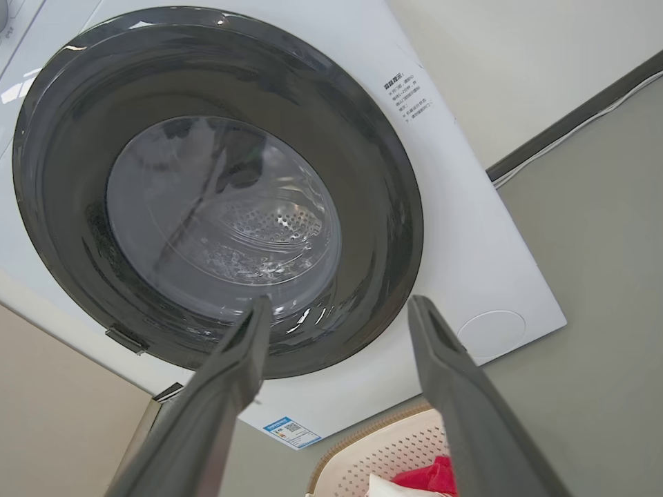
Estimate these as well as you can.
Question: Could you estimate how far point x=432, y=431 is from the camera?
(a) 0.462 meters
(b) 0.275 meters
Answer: (a) 0.462 meters

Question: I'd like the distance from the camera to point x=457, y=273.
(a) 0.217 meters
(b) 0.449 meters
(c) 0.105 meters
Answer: (b) 0.449 meters

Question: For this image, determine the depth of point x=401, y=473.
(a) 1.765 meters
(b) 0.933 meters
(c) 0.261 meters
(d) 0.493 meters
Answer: (d) 0.493 meters

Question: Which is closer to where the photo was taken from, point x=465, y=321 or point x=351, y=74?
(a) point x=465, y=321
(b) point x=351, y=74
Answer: (b) point x=351, y=74

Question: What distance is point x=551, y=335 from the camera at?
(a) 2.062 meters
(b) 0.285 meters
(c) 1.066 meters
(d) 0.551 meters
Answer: (d) 0.551 meters

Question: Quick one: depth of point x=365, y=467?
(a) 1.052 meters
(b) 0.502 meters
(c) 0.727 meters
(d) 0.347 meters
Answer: (b) 0.502 meters

